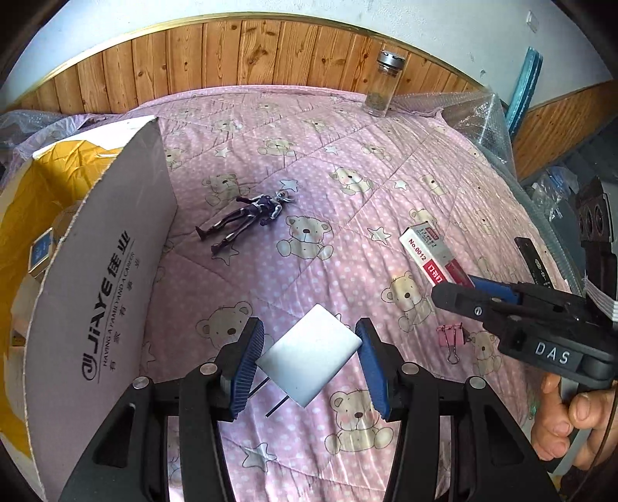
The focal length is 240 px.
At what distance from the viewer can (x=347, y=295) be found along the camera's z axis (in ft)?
0.729

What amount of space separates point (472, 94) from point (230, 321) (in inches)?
38.71

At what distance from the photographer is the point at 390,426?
0.156 metres

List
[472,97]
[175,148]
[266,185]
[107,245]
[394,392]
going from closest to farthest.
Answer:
[394,392], [107,245], [266,185], [175,148], [472,97]

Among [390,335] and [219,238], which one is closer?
[390,335]

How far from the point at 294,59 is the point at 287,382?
2.140 feet

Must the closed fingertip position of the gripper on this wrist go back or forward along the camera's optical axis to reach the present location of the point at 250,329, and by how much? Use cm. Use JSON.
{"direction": "back", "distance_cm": 2.7}

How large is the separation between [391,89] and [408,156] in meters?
0.233

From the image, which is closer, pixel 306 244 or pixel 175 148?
pixel 306 244

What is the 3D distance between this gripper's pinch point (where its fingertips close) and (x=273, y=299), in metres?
0.083

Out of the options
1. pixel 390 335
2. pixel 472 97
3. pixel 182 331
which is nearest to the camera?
pixel 182 331

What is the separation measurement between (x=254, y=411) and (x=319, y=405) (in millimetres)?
51

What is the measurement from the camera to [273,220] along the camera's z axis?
256mm

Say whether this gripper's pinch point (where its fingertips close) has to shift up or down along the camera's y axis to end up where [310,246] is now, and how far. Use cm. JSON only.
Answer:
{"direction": "up", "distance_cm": 5.1}

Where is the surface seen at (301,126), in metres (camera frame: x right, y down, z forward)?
(-0.013, -0.254, 0.395)

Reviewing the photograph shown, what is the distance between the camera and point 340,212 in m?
0.282

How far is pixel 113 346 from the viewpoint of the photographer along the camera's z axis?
113 millimetres

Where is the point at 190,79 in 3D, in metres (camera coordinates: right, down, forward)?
(-0.293, -0.450, 0.401)

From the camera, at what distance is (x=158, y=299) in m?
0.185

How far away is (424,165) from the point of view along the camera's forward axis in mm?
404

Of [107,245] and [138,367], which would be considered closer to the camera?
[107,245]

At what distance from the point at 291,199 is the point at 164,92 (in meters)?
0.508

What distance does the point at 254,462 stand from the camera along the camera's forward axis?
0.422ft

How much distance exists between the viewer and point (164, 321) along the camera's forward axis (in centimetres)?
17.6

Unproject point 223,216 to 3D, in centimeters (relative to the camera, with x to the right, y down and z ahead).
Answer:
(-9.4, -5.1, 24.9)

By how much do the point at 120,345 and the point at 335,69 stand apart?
2.296ft

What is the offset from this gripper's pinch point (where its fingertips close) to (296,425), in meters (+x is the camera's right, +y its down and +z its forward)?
(-0.010, 0.091, 0.021)
